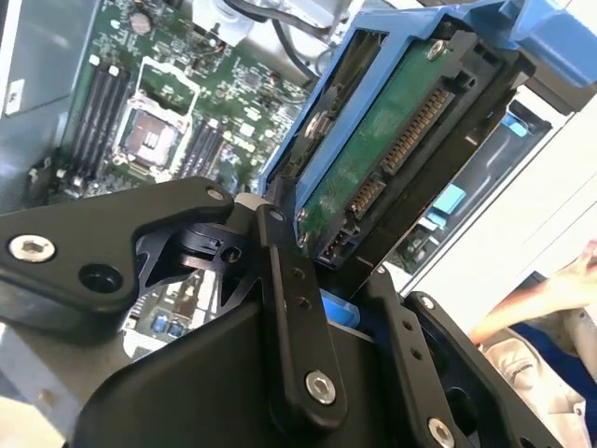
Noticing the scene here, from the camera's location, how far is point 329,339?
7.8cm

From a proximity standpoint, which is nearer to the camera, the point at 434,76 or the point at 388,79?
the point at 434,76

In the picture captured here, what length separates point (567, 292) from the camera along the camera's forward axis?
2.673ft

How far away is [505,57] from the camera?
0.284ft

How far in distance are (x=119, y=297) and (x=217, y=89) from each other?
0.40 meters

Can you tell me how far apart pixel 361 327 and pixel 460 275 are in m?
0.57

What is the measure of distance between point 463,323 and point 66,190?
0.68 m

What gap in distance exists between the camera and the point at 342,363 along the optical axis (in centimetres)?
8.5

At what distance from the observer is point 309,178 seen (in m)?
0.14

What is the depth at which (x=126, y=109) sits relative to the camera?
0.43m

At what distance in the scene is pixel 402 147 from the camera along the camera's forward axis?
0.10 meters

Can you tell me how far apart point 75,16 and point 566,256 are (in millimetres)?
935

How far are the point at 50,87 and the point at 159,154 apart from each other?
0.13 m

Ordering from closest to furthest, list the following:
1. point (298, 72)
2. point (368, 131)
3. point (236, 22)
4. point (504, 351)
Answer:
point (368, 131) < point (236, 22) < point (298, 72) < point (504, 351)

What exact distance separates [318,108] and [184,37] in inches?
12.04

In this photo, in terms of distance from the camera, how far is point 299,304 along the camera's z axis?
83mm

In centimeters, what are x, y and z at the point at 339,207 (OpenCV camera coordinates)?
(1.3, -0.5, 11.3)

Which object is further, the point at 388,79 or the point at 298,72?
the point at 298,72

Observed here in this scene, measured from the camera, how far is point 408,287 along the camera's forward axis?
0.39m

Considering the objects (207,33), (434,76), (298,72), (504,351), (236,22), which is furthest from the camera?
(504,351)

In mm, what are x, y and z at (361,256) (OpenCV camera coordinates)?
(20, 10, 112)

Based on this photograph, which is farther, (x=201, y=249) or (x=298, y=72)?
(x=298, y=72)

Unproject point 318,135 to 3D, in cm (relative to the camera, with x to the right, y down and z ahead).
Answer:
(0.9, -3.6, 15.3)
